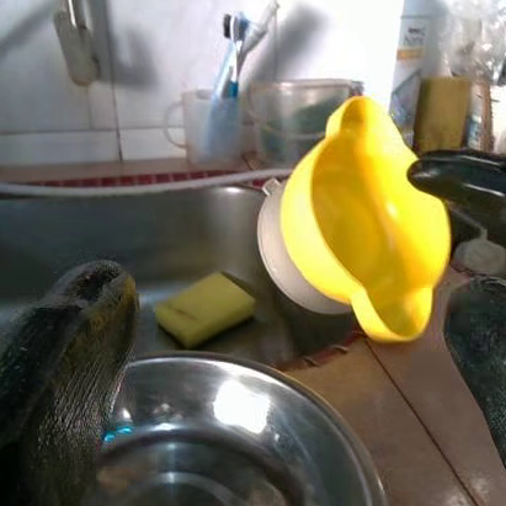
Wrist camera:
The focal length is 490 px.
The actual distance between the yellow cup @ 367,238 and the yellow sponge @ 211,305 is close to twenty-six centimetres.
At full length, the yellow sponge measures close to nine centimetres.
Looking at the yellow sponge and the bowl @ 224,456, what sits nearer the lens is the bowl.
